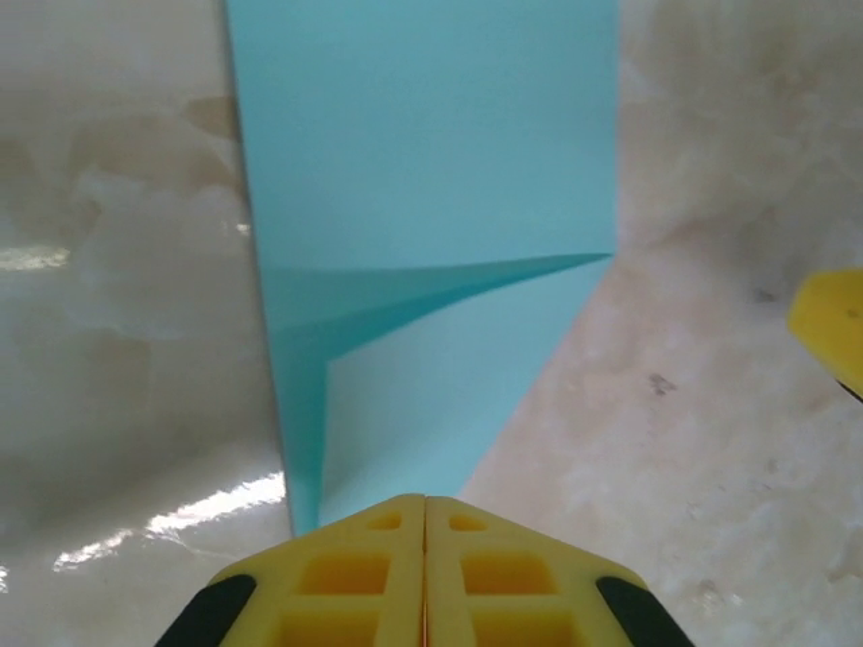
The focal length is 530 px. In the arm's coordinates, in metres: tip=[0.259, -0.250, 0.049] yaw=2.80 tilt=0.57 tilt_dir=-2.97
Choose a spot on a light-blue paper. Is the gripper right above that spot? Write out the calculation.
Light-blue paper: at (420, 162)
Spot straight below the gripper: (355, 451)
Error right in the picture: about 0.016 m
Error up in the picture: about 0.065 m
Picture right, in the arm's axes = (cos(yaw), sin(yaw)) = (cos(2.80), sin(2.80)) = (-0.942, 0.335)
Picture up, in the arm's axes = (-sin(yaw), cos(yaw)) = (-0.335, -0.942)
Move = error right * picture right + error up * picture up = 0.016 * (-0.942, 0.335) + 0.065 * (-0.335, -0.942) = (-0.037, -0.056) m
New position = tip + move = (0.259, -0.250) + (-0.037, -0.056) = (0.222, -0.306) m
Length of the move = sqrt((-0.037)^2 + (-0.056)^2) = 0.067 m
Lined up (within 0.02 m)? 0.067 >= 0.02, so no
